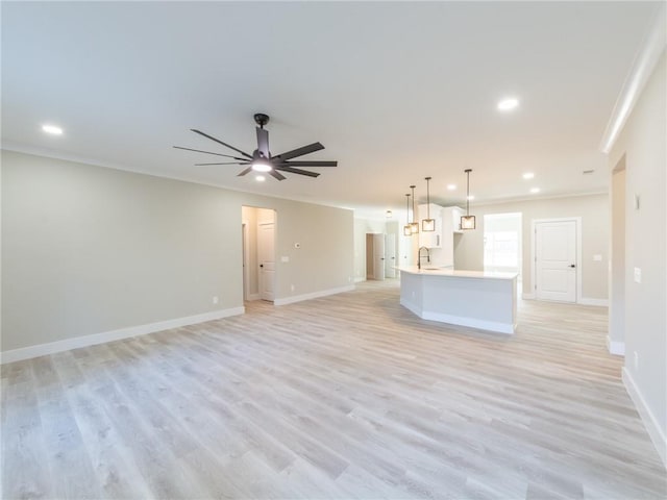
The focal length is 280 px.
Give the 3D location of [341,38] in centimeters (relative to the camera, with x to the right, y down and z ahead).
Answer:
(5, -133, 178)

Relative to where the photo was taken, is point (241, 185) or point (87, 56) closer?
point (87, 56)

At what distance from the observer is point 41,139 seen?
137 inches

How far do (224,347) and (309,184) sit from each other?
340 centimetres

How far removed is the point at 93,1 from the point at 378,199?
21.3ft

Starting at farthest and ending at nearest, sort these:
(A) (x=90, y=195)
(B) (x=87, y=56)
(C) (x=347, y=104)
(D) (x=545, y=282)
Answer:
(D) (x=545, y=282) → (A) (x=90, y=195) → (C) (x=347, y=104) → (B) (x=87, y=56)

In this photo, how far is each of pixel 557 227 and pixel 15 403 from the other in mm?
9929

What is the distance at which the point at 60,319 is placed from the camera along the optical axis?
404cm

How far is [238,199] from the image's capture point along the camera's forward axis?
619 centimetres

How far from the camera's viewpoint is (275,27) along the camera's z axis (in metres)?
1.71

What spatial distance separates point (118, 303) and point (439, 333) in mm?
5166

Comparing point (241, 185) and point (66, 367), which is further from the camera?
point (241, 185)

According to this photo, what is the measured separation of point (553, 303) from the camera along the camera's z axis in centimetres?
687

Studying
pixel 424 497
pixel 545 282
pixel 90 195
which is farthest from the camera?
pixel 545 282

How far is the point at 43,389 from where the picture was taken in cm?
294

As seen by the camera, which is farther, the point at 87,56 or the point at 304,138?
the point at 304,138

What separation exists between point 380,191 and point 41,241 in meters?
5.81

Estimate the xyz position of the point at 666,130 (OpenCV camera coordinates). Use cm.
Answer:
(211, -76, 180)

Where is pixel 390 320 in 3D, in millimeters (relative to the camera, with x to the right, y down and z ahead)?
(1091, 1351, 5453)

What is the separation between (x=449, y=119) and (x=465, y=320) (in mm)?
3501

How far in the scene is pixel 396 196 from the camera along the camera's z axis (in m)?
7.02

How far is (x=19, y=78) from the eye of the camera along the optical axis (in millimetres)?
2225

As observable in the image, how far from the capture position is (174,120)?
2.95m
